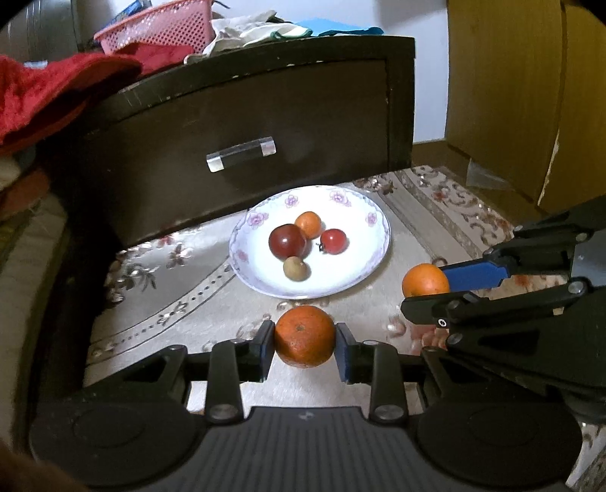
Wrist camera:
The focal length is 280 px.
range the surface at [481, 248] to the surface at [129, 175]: 46 cm
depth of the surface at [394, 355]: 9 cm
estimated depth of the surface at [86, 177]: 28 cm
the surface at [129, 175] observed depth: 31 cm
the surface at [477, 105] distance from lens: 65 cm
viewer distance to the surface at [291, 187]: 41 cm
